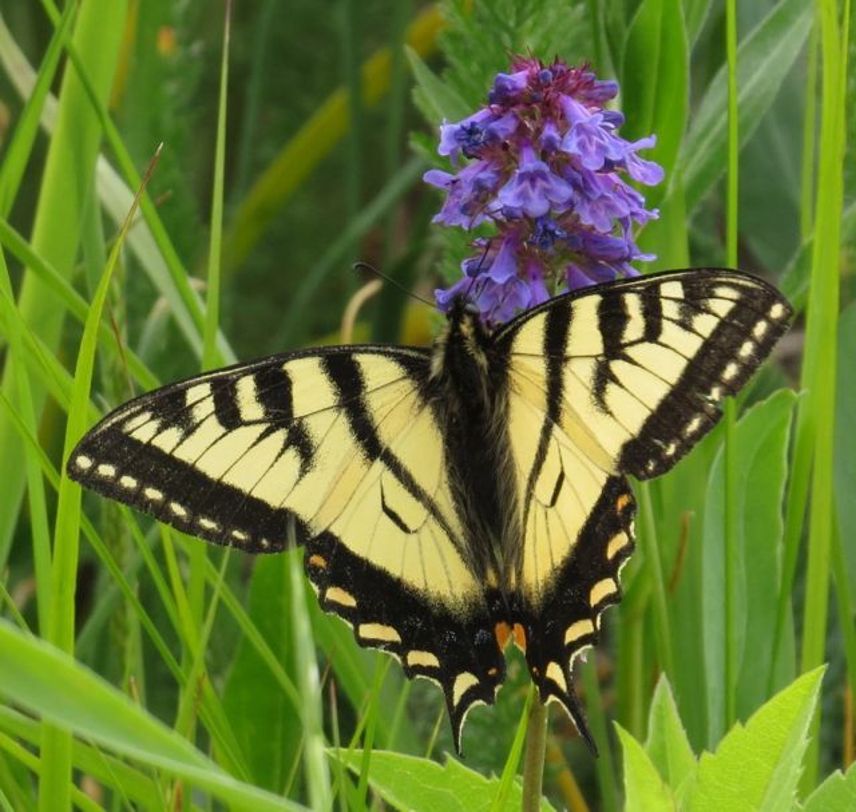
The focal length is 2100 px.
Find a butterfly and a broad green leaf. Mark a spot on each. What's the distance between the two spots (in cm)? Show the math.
Butterfly: at (454, 467), depth ≈ 24.3 cm
Broad green leaf: at (751, 558), depth ≈ 25.0 cm
Gap across the image ≈ 3.7 cm
Depth gap = 25.0 − 24.3 = 0.7 cm
Distance = √(gap across the image² + depth gap²) = √(3.7² + 0.7²) = 3.8 cm
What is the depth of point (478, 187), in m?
0.217
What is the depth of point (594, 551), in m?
0.230
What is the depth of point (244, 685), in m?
0.248
